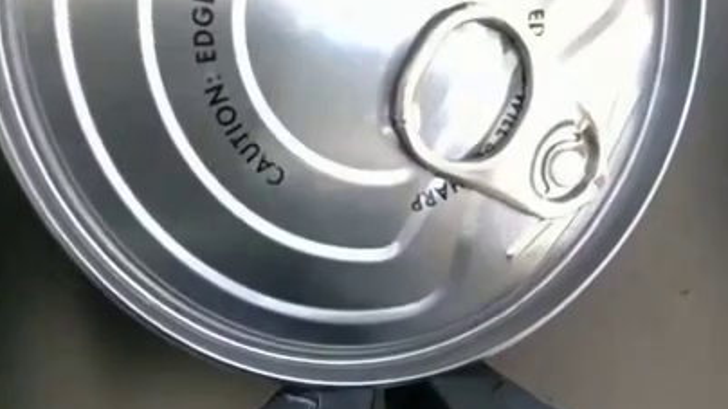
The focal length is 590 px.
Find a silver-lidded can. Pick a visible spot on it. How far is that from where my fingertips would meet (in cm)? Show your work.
Where the fingertips would meet: at (391, 339), depth ≈ 10.9 cm
Silver-lidded can: at (339, 110), depth ≈ 8.4 cm
Forward = object depth - fingertip depth = 8.4 - 10.9 = -2.5 cm
Right of the fingertips ≈ -1.0 cm
Down from the fingertips ≈ -3.7 cm
Distance = sqrt(forward^2 + right^2 + down^2) = sqrt((-2.5)^2 + (-1.0)^2 + (-3.7)^2) = 4.6 cm
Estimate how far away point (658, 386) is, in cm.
12.7
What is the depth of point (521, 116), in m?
0.091
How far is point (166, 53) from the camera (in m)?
0.077
